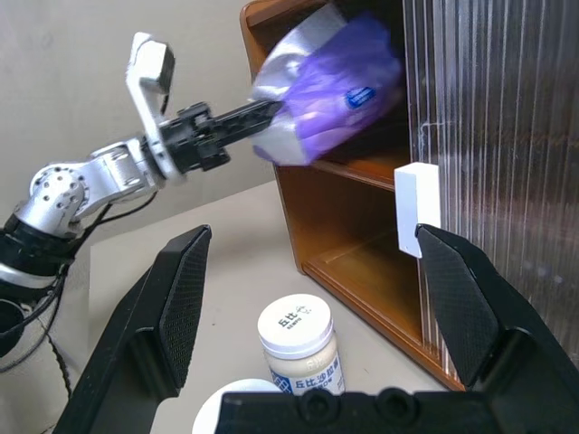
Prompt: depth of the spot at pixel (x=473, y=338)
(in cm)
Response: 7.6

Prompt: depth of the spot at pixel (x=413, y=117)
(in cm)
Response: 20.7

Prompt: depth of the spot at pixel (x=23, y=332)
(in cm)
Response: 32.7

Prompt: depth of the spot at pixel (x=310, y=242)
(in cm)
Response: 43.0

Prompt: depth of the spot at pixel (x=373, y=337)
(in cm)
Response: 33.2

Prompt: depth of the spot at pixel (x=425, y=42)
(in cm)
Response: 18.3

